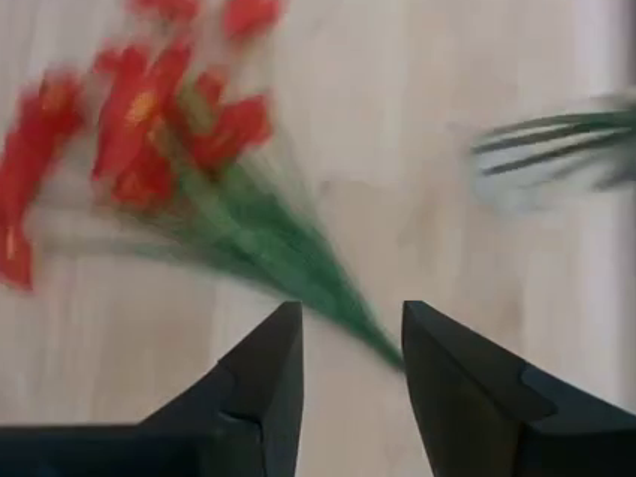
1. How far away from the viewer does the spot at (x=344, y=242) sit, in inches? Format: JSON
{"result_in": 10.1}
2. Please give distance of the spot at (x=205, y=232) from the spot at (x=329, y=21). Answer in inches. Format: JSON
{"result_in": 5.5}
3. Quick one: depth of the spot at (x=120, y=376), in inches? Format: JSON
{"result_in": 8.0}
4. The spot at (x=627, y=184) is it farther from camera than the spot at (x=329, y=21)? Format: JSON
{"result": true}
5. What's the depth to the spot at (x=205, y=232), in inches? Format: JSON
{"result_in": 8.9}
